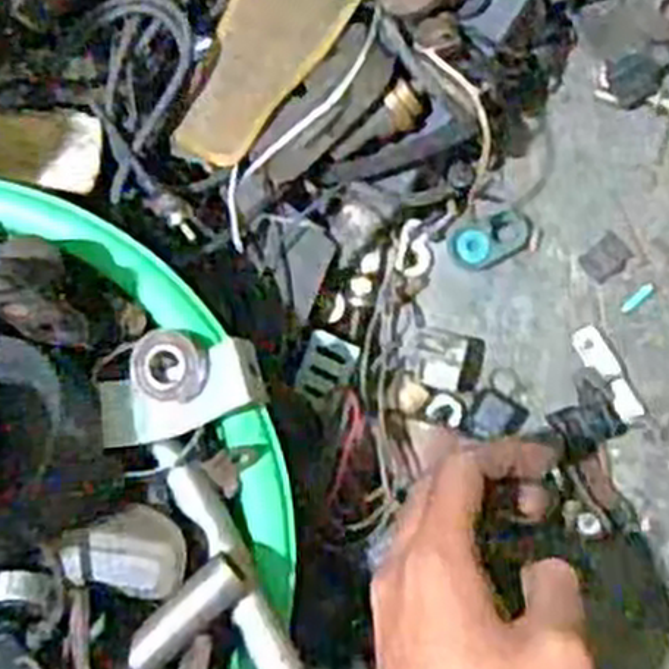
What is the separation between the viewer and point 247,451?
43.5 centimetres

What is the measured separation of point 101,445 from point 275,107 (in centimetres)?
15.6

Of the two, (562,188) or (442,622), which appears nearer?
(442,622)

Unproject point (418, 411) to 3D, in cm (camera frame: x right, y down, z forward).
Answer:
(3.8, 3.4, 51.8)

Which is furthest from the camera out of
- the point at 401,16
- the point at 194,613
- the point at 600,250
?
the point at 600,250

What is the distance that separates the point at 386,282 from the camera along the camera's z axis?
0.52 metres

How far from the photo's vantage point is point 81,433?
1.330 ft

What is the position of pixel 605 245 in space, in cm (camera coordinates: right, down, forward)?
(12.4, -4.1, 52.0)

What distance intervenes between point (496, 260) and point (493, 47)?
10.0 cm

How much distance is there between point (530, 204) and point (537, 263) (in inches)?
1.07

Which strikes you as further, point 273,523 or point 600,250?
point 600,250

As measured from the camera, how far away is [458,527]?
1.379 ft

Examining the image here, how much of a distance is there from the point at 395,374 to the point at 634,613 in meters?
0.15

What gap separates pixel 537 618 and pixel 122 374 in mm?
170

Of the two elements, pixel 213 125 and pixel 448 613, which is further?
pixel 213 125

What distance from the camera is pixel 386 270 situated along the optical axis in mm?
521

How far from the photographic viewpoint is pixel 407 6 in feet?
1.47

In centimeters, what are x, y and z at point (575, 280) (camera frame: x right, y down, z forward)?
(11.1, -2.5, 52.1)

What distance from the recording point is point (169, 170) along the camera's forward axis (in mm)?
480

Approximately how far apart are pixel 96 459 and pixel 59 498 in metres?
0.02

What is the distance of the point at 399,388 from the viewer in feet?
1.69

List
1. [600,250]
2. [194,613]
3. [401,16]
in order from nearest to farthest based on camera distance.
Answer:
1. [194,613]
2. [401,16]
3. [600,250]

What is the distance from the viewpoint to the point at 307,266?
1.661 feet
